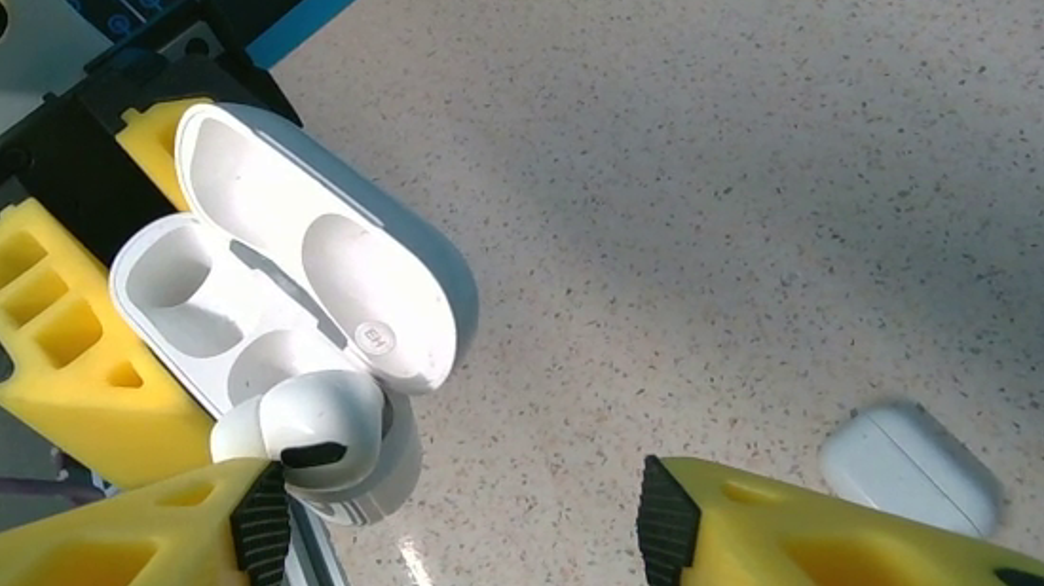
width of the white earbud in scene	1.5 cm
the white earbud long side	2.4 cm
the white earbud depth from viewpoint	9.4 cm
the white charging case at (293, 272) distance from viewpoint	11.0 cm
